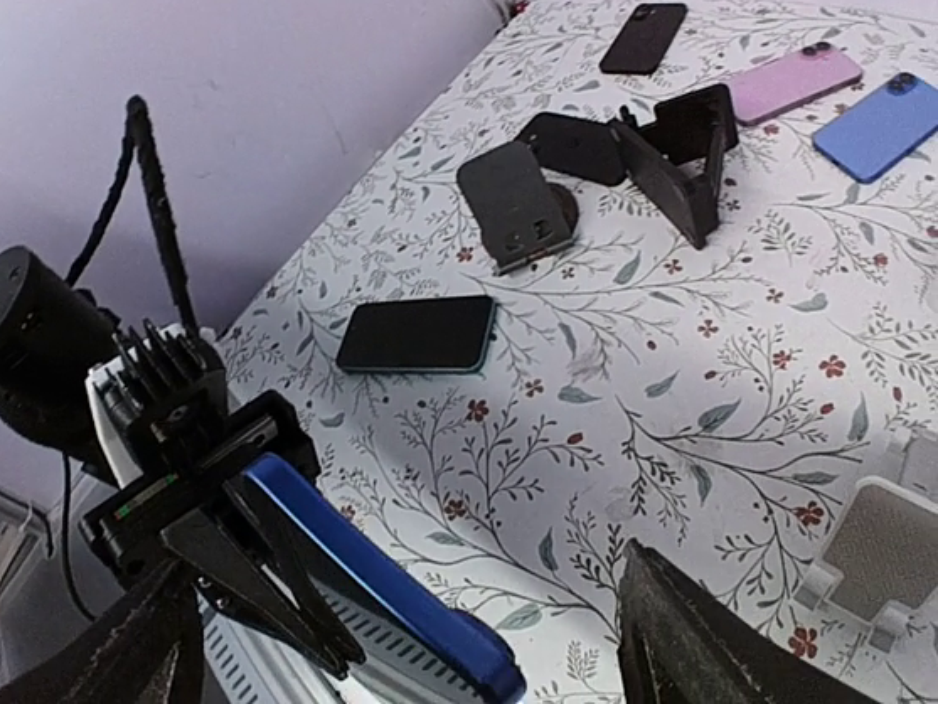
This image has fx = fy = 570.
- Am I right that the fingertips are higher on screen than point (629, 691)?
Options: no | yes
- yes
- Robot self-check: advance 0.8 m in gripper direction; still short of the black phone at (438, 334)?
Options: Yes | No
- No
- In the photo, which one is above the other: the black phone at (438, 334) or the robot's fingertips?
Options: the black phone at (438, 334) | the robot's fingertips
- the black phone at (438, 334)
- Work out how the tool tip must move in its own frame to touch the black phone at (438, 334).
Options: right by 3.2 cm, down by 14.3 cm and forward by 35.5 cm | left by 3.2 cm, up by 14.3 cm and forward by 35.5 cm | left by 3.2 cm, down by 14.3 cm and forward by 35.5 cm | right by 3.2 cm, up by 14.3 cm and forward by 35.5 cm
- right by 3.2 cm, down by 14.3 cm and forward by 35.5 cm
